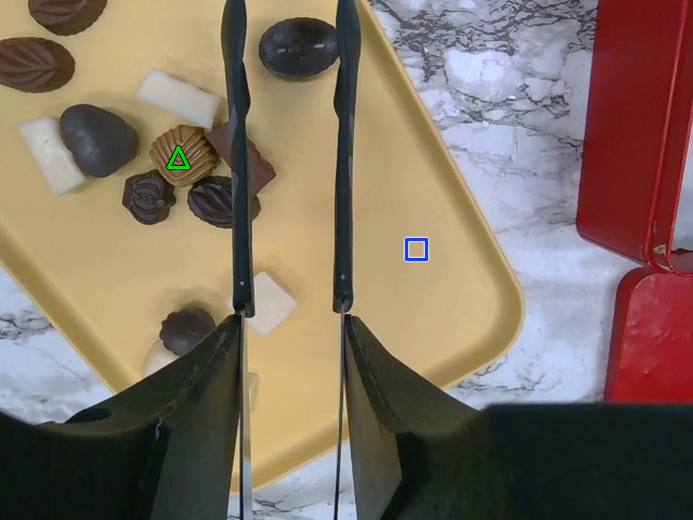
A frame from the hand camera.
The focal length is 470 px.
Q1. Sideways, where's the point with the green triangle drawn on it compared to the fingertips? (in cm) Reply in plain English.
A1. Close to 5.7cm to the left.

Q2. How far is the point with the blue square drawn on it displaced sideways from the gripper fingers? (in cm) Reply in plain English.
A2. Probably 6.2cm to the right.

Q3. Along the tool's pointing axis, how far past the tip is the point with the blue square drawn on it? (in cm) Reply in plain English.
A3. That'd be 8.7cm.

